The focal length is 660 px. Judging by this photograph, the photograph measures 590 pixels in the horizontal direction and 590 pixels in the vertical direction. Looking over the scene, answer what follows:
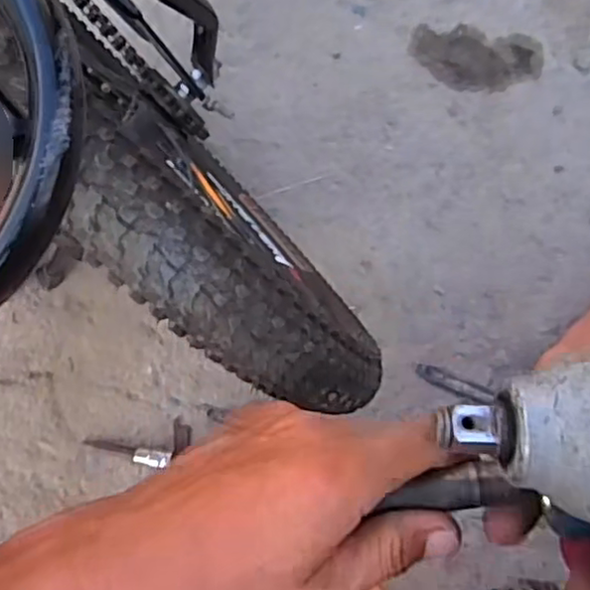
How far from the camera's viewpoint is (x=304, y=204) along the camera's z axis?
0.73 m

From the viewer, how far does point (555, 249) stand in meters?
0.74

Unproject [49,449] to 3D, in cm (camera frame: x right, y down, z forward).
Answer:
(-25.9, 16.0, 71.2)

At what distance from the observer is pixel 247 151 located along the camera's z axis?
0.73 meters

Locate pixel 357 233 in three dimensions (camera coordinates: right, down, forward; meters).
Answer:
(0.070, -0.071, 0.735)

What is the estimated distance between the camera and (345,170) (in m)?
0.74

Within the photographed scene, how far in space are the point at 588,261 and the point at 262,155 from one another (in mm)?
387

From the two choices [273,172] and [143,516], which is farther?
[273,172]

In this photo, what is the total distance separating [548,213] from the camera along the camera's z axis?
742 millimetres

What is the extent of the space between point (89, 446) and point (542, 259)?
1.746 feet

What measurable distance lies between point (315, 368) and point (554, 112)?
22.40 inches

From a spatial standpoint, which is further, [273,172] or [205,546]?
[273,172]

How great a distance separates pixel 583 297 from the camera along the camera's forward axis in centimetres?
72.7

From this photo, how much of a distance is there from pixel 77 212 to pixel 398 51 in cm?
59.0

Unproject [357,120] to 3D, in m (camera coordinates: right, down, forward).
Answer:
(0.071, -0.200, 0.734)

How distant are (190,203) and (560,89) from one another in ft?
2.08

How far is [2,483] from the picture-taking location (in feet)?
2.33

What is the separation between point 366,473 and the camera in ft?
0.78

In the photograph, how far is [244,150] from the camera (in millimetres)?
731

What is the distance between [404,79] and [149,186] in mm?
562
